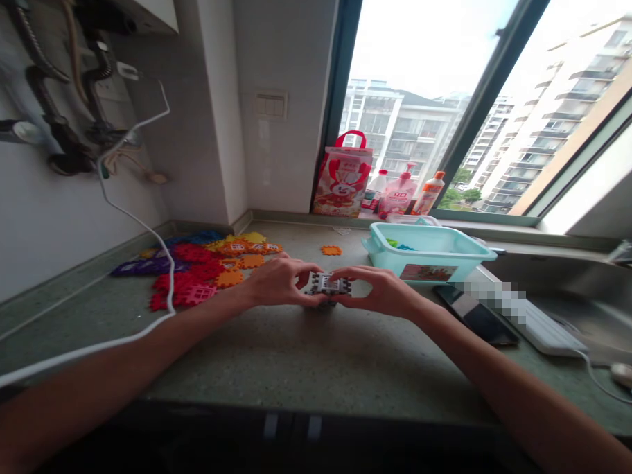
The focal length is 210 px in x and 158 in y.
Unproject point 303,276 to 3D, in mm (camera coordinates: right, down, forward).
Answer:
(-23, 92, 377)

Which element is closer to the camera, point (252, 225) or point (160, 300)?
point (160, 300)

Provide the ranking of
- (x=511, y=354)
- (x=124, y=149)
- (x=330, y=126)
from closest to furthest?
(x=511, y=354), (x=124, y=149), (x=330, y=126)

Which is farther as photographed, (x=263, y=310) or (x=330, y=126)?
(x=330, y=126)

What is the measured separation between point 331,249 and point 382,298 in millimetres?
299

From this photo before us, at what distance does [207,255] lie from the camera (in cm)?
51.8

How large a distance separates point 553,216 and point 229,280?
1176 mm

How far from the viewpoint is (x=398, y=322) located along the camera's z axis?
1.281ft

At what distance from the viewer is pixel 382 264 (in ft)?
1.59

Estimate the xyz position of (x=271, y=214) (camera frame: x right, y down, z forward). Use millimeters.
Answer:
(-167, -109, 788)

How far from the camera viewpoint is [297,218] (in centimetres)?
78.7

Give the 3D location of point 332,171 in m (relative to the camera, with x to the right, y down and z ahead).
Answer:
(0.046, -0.244, 0.597)

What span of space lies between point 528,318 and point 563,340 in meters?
0.05

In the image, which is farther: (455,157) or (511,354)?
(455,157)

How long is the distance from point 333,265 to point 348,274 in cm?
20.9

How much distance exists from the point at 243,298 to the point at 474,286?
517 millimetres

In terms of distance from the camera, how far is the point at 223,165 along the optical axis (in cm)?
51.6

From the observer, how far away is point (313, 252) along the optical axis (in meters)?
0.58

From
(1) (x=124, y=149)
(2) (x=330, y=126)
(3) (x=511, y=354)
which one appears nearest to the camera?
(3) (x=511, y=354)

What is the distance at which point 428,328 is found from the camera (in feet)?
1.00

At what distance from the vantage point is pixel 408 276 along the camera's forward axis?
486 mm

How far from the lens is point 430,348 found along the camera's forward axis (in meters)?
0.35

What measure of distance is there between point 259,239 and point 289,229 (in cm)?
12.9
